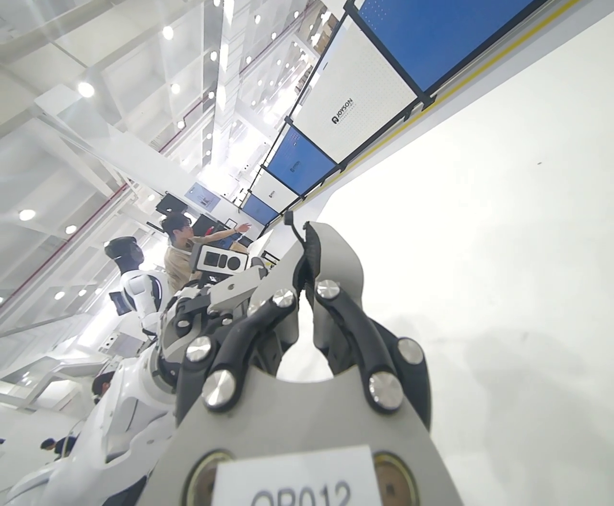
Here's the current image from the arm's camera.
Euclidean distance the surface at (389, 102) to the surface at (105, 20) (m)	5.43
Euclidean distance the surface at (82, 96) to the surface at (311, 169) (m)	4.48
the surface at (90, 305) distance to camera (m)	5.34
